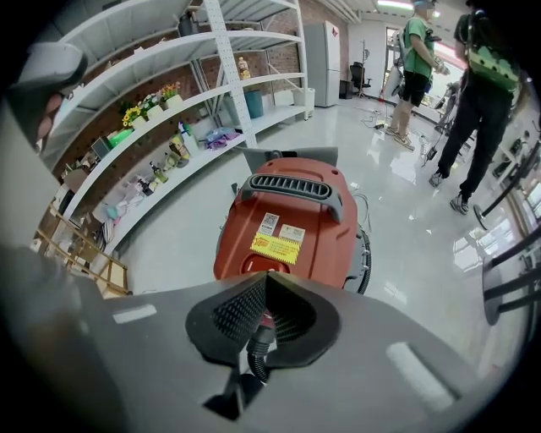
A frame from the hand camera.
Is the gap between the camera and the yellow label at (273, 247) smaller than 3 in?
No.
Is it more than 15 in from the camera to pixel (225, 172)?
Yes.
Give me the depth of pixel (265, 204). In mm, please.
179 mm.
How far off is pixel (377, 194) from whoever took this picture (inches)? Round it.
25 in.
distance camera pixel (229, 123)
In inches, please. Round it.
49 in.
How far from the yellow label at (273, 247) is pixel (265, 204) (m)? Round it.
0.06 m.
